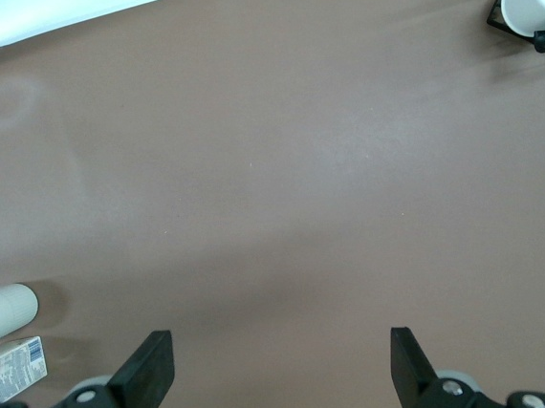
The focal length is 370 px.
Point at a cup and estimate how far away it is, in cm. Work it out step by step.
Pixel: (14, 307)
Edges: (19, 284), (19, 329)
Apparent span = 329 - 284 = 45 px
Actual span ≈ 7.3 cm
Depth = focal length × actual span / apparent span = 370 × 7.3 / 45 = 60.0 cm
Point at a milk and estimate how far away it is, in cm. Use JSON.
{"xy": [19, 371], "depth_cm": 58.1}
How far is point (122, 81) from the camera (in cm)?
62.2
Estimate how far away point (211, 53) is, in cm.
61.2
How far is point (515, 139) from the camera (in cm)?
59.7
